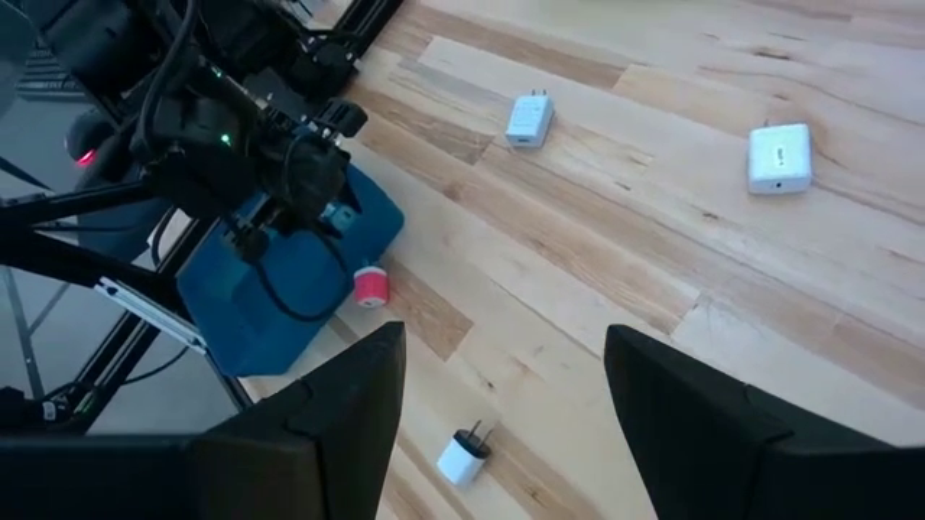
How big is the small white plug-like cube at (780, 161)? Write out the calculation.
Actual size ≈ 5.1 cm
Opposite edges: (780, 126), (780, 192)
Apparent size = 192 - 126 = 66 px
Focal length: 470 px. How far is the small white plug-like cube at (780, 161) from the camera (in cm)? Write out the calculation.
Distance = focal length × actual size / apparent size = 470 × 5.1 / 66 = 36.3 cm
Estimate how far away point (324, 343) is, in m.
0.523
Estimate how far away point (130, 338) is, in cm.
66.8
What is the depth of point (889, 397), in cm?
29.6
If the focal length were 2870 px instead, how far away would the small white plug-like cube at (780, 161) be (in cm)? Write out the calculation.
Distance = focal length × actual size / apparent size = 2870 × 5.1 / 66 = 221.8 cm
